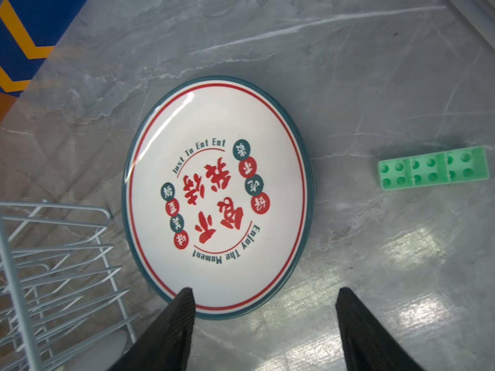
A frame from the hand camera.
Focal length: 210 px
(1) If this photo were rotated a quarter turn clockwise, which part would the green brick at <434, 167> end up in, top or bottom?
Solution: bottom
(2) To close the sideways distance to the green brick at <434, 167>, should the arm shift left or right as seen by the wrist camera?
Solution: right
